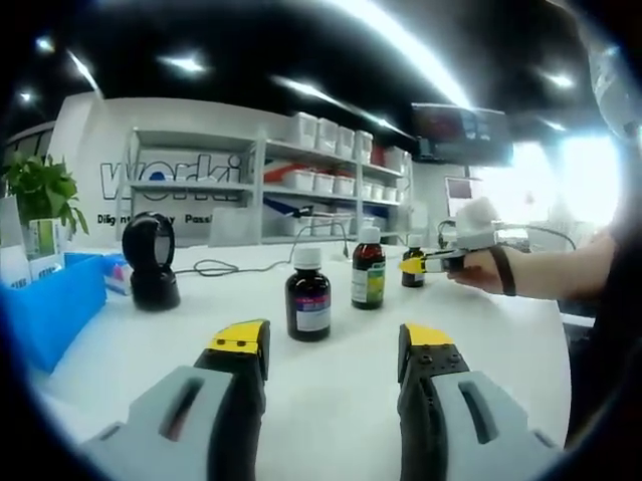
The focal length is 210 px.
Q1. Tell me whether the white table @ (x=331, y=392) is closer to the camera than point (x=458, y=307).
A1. Yes.

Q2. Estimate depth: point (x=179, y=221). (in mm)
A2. It's about 2152 mm away.

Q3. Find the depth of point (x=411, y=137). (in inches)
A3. About 137.2 in.

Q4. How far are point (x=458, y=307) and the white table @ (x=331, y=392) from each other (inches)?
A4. Around 9.5 in, point to point.

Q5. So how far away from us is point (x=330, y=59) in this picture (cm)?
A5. It's roughly 199.0 cm from the lens.

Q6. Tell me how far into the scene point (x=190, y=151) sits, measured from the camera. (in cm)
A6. It's about 206.2 cm away.

